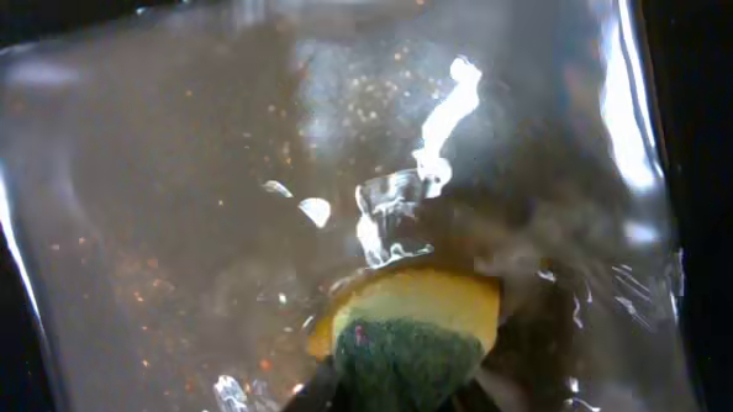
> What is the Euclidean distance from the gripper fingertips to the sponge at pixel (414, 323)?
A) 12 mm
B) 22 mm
B
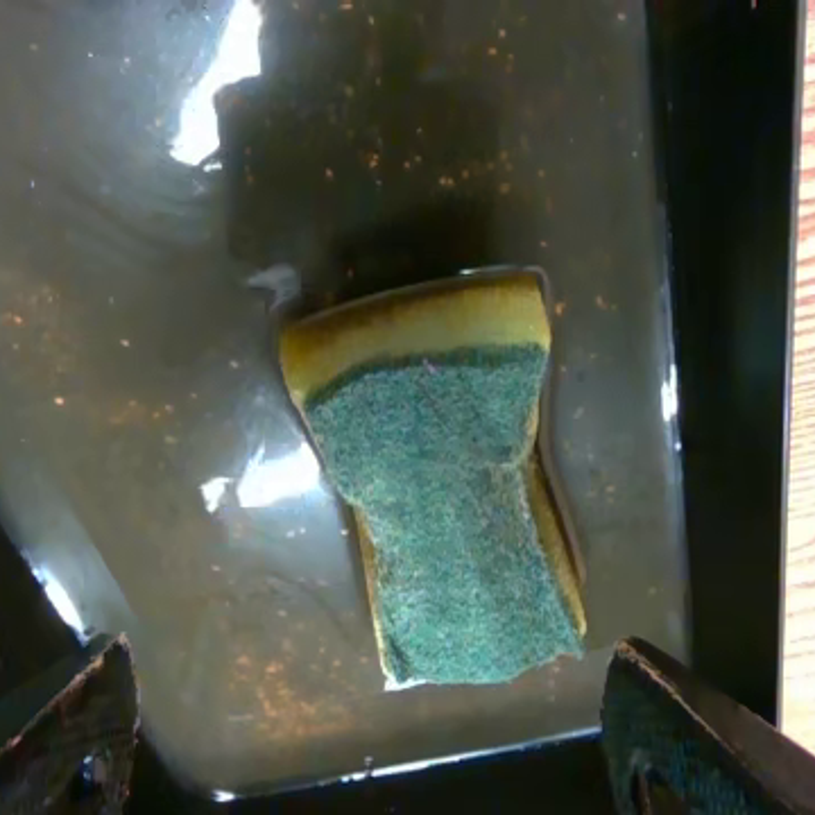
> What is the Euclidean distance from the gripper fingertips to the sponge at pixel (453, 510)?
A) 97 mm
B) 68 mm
B
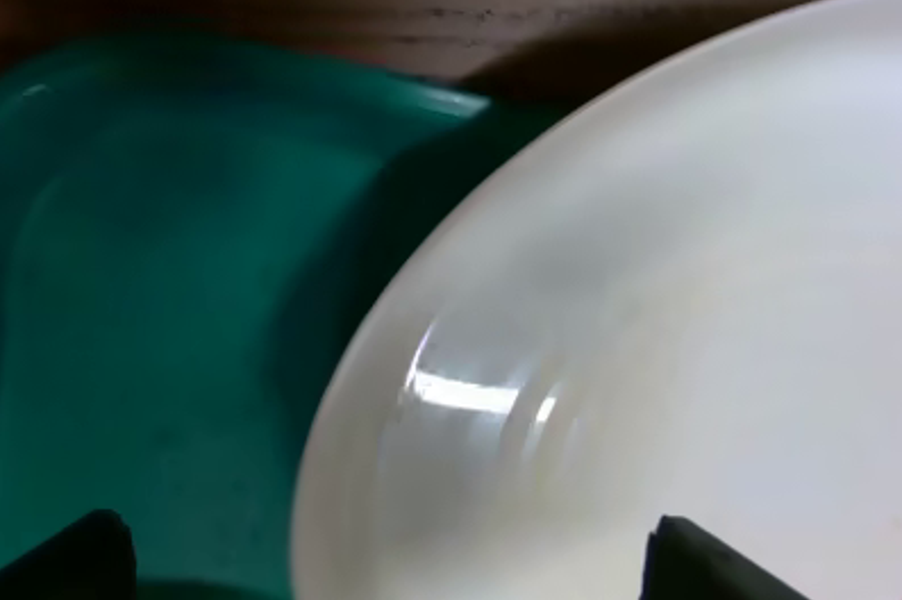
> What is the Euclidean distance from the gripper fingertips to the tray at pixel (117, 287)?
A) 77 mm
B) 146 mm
A
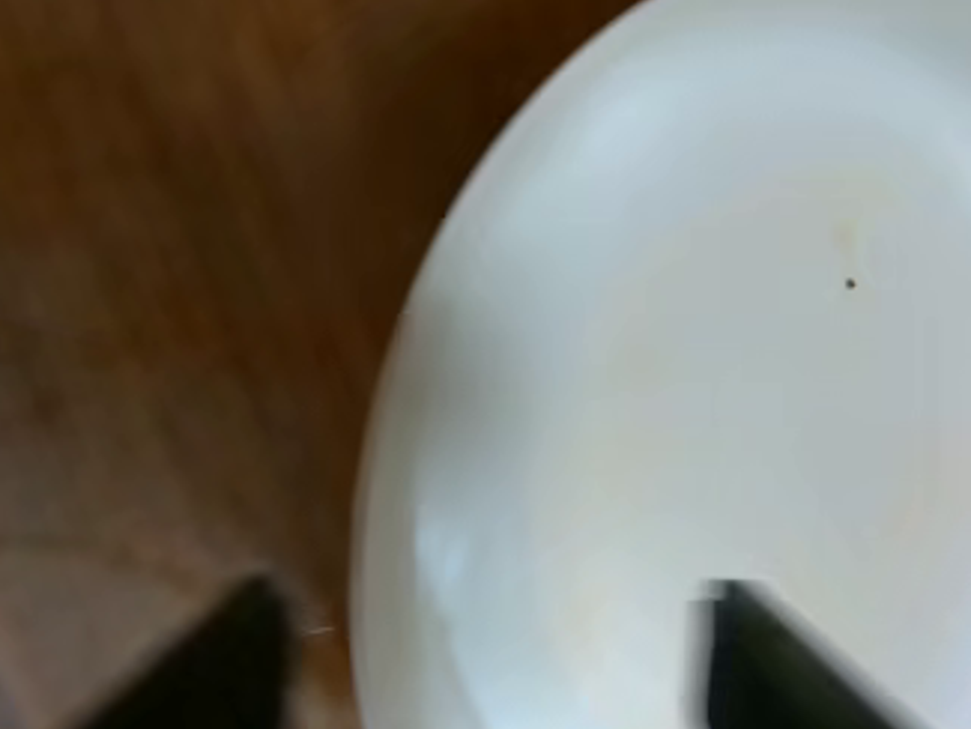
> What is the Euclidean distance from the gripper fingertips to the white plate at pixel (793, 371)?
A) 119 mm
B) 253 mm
A
